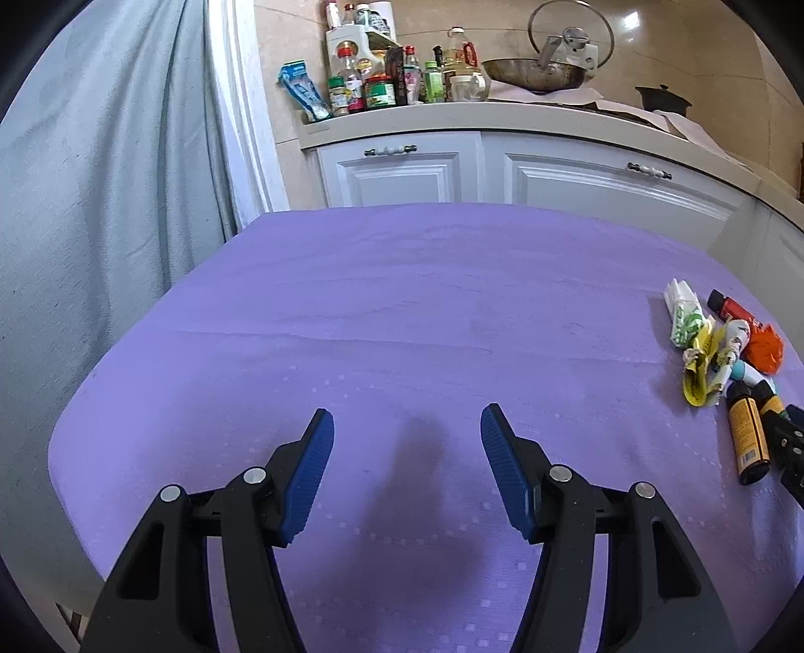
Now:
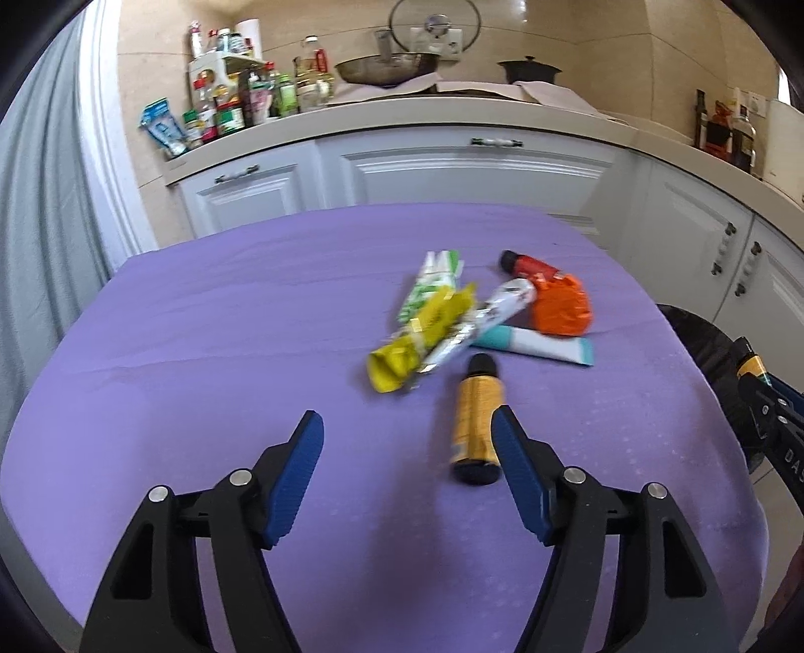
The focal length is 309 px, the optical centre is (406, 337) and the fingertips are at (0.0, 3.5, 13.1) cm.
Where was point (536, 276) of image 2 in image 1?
[750, 320]
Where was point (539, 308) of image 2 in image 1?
[754, 349]
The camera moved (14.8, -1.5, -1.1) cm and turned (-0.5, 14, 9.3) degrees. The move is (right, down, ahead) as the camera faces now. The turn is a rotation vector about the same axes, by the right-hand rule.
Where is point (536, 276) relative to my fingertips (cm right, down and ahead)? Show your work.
Match in image 1: (750, 320)
Lens distortion: too large to triangulate
Depth ≈ 20.9 cm
Right of the camera ≈ 9.6 cm
Down from the camera ≈ -4.5 cm
From the fingertips = (right, down, depth) - fingertips = (9.6, -4.5, 20.9) - (0.0, 3.5, 13.1) = (9.6, -8.0, 7.8) cm
If I closed now, would that point be between the fingertips? no
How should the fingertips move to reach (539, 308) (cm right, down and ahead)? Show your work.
Match in image 1: (754, 349)
Lens distortion: too large to triangulate
Depth ≈ 19.1 cm
Right of the camera ≈ 8.8 cm
Down from the camera ≈ -1.9 cm
From the fingertips = (right, down, depth) - fingertips = (8.8, -1.9, 19.1) - (0.0, 3.5, 13.1) = (8.8, -5.4, 6.0) cm
If I closed now, would that point be between the fingertips? no
